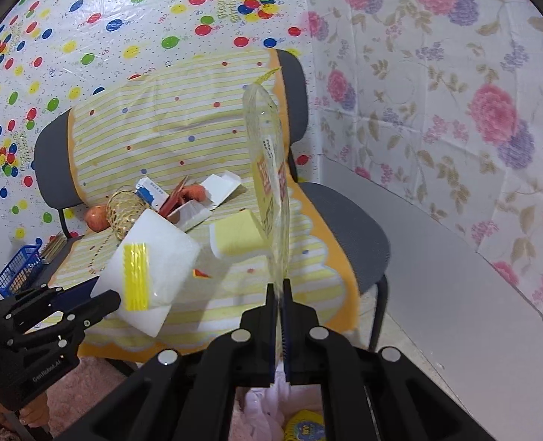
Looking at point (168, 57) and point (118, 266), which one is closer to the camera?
point (118, 266)

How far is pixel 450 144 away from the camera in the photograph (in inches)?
13.55

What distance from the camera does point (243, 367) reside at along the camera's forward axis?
6.4 cm

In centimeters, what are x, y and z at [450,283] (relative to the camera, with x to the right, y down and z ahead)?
(42.7, 14.4, 41.5)

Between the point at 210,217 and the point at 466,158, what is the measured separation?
52.7 cm

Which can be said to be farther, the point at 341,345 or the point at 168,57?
the point at 168,57

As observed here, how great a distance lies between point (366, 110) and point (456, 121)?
282 mm

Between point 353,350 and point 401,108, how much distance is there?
55.9 centimetres

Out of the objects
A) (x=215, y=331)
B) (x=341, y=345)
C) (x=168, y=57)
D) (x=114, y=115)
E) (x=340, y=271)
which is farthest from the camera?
(x=168, y=57)

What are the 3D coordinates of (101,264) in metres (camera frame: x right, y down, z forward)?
(-0.307, 0.073, 0.328)

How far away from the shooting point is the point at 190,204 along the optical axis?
403mm

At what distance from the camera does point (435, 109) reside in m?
0.349

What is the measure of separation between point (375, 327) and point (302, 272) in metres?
0.198

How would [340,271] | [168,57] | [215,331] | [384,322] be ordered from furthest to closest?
1. [384,322]
2. [168,57]
3. [340,271]
4. [215,331]

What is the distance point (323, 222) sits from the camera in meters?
0.367

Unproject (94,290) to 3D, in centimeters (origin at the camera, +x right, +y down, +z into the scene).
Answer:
(-15.7, 5.8, 15.3)

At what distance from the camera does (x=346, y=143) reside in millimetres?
688

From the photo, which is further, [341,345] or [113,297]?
[113,297]

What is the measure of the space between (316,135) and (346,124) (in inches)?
7.03

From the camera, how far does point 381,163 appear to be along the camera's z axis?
22.44 inches

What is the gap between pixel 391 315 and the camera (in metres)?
0.668

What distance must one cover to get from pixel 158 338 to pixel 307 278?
0.203 meters

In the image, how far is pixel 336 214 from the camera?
1.261 ft
